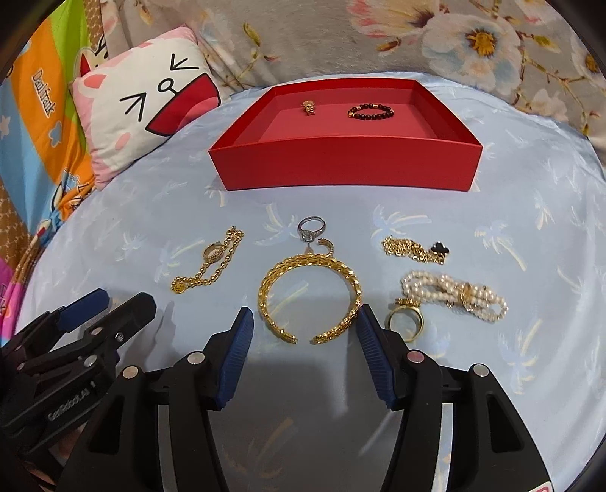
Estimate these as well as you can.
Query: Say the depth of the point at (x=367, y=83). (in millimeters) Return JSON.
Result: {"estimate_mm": 293}
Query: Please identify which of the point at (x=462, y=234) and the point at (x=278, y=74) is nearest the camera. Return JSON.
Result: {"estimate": "point at (x=462, y=234)"}
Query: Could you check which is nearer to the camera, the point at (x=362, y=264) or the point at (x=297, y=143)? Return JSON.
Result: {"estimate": "point at (x=362, y=264)"}
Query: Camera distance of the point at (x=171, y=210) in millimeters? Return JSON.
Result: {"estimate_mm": 223}
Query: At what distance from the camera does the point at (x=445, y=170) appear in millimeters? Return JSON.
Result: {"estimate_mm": 162}
